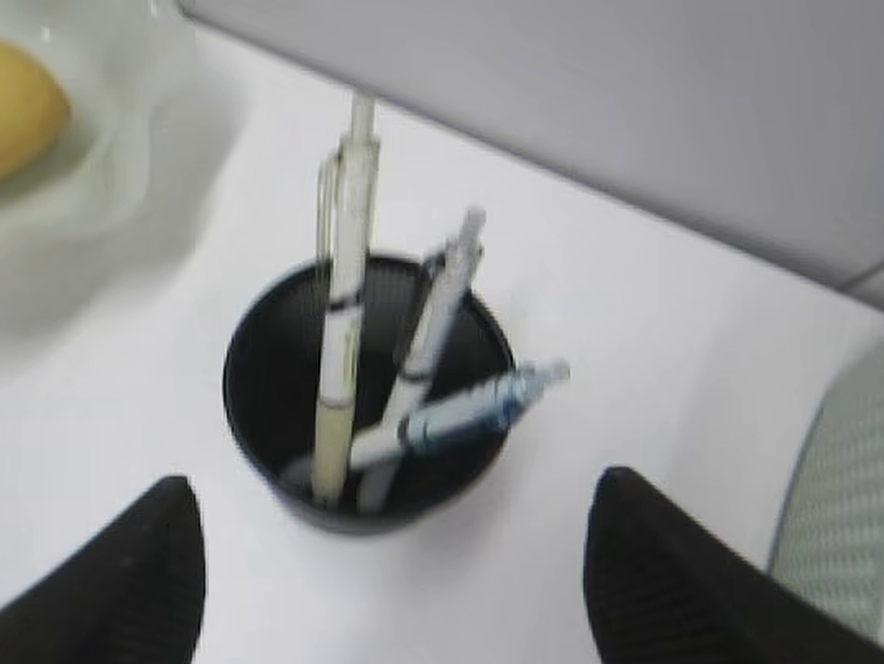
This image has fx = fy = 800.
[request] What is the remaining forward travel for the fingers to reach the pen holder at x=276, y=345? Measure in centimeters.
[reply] That'd be 12.9 centimeters.
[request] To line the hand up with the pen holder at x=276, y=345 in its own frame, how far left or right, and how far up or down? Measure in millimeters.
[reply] Shift 36 millimeters left and 24 millimeters down.
